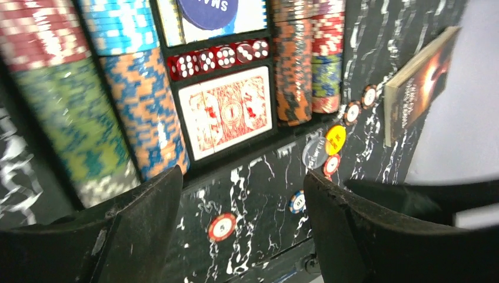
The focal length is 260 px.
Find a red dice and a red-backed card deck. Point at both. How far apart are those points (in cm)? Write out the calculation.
Red dice: pixel (224, 52), depth ≈ 20.8 cm
Red-backed card deck: pixel (226, 102), depth ≈ 22.7 cm
Gap in the image plane ≈ 3.8 cm
Depth gap = 22.7 - 20.8 = 1.9 cm
Total distance = √(gap in the image plane² + depth gap²) = √(3.8² + 1.9²) = 4.2 cm
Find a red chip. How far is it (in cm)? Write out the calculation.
Pixel: (222, 226)
Opposite edges: (210, 238), (234, 215)
Size in pixels = √((234 - 210)² + (238 - 215)²) = 33 px
Actual size ≈ 4.0 cm
Distance = focal length × actual size / size in pixels = 260 × 4.0 / 33 = 31.5 cm
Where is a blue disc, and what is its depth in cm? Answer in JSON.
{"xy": [210, 15], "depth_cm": 17.9}
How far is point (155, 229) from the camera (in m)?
0.109
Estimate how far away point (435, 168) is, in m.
0.632
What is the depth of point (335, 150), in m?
0.403
